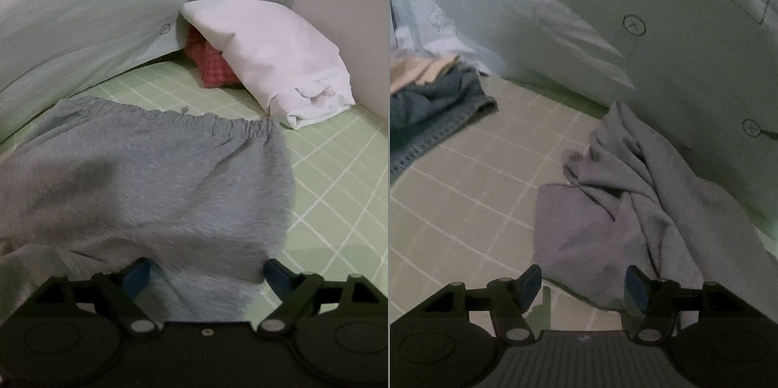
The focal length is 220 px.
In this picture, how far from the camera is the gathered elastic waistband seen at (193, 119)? about 222 mm
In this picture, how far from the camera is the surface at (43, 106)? about 299 mm
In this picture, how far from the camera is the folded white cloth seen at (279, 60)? about 266 mm
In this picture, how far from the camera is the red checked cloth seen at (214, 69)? about 325 mm
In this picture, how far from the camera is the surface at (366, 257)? about 148 mm
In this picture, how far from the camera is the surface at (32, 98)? about 267 mm
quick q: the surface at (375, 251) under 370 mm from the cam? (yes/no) yes
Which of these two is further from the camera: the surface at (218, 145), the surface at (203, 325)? the surface at (218, 145)
